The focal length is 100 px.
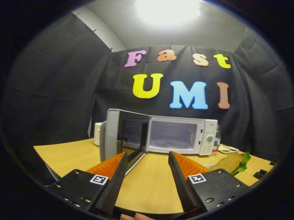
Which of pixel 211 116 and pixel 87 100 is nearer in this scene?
pixel 211 116

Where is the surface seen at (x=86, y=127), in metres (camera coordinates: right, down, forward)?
(-0.666, 0.210, 0.947)

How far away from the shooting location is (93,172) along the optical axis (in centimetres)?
7.4

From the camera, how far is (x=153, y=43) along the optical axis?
2.107m

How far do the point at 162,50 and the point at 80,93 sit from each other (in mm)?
1135

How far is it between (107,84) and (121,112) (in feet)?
3.287

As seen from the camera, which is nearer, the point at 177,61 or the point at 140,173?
the point at 140,173

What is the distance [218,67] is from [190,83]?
474 millimetres

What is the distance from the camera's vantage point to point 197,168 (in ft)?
0.270

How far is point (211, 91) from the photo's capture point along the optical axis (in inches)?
30.77

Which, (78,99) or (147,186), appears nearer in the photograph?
(147,186)

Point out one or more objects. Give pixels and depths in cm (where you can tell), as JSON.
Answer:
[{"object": "microwave door", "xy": [112, 134], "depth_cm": 19.4}, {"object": "sandwich", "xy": [230, 162]}, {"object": "wooden table", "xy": [66, 152]}, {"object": "small dish", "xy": [227, 149], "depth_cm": 47.4}]

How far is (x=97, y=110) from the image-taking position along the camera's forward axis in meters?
1.033

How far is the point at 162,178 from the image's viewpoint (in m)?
0.250

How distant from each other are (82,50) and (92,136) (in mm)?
1160

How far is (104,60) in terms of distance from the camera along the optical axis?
1120 mm

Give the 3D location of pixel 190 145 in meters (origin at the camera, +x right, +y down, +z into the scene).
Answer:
(0.254, 0.235, 0.507)

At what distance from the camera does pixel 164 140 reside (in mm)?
558
